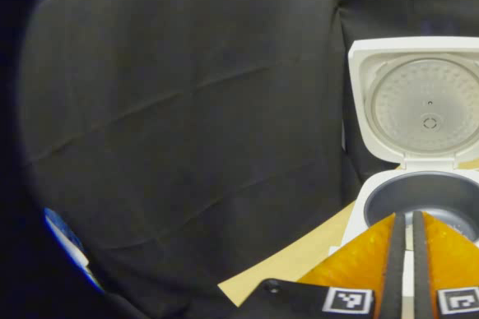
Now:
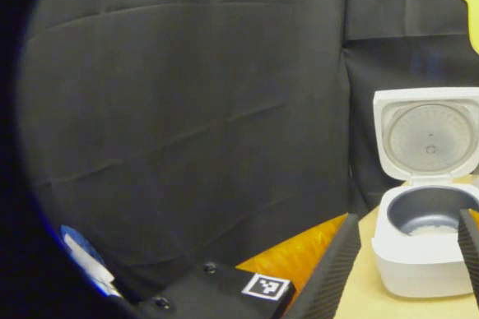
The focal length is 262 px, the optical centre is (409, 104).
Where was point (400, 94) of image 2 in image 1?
[387, 43]
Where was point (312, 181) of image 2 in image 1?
[298, 159]
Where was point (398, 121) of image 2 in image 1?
[385, 81]
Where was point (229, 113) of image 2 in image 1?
[199, 80]
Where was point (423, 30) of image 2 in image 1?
out of view
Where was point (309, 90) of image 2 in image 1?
[297, 54]
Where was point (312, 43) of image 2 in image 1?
[302, 1]
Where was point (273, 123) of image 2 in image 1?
[252, 91]
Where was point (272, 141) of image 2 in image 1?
[249, 112]
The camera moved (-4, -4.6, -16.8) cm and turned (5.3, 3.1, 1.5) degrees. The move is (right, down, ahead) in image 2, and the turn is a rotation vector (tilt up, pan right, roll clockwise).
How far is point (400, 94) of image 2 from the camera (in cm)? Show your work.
Match in image 1: (387, 43)
Lens distortion: too large to triangulate
Depth by eye: about 59.5 cm
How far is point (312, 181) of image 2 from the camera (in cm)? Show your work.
Match in image 1: (298, 159)
Lens distortion: too large to triangulate
Depth by eye: about 101.2 cm
